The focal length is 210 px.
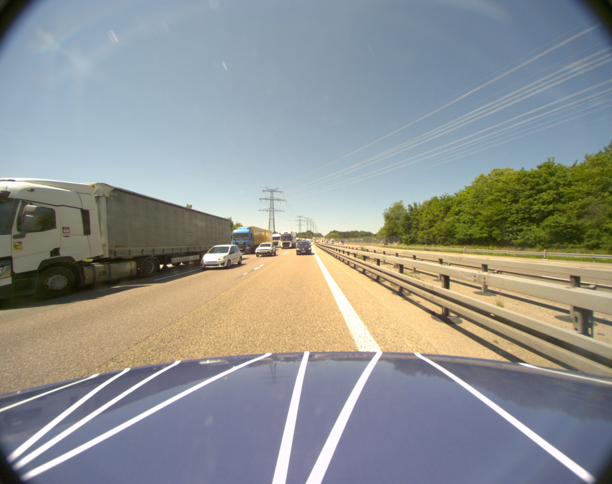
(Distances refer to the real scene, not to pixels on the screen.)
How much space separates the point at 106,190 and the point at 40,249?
9.98ft

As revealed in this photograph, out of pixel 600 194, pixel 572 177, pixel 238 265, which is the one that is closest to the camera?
pixel 238 265

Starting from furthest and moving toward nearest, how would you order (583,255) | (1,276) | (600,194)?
(600,194)
(583,255)
(1,276)

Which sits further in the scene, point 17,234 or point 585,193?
point 585,193

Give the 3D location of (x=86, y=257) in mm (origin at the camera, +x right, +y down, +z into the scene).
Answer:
(-7769, 450, 7569)

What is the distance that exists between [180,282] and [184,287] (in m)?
1.46

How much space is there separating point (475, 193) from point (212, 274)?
47673 millimetres

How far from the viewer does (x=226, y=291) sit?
24.5 ft

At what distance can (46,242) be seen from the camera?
6443 mm

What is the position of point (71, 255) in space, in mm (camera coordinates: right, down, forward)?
(-7791, 349, 7094)

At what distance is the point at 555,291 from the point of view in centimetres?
452

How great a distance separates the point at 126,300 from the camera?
6719 mm

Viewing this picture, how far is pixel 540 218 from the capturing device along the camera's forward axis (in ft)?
96.8

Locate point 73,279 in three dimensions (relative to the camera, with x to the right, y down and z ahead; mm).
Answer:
(-7934, 1194, 7286)

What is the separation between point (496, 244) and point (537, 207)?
26.2 ft

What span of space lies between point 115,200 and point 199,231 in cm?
676

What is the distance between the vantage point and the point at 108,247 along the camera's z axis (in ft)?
27.4

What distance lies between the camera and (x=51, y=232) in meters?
6.64

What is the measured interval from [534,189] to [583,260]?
1286cm

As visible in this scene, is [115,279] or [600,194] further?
[600,194]

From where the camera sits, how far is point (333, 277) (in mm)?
9714

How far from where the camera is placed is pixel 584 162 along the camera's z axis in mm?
30159

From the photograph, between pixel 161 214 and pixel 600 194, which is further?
pixel 600 194
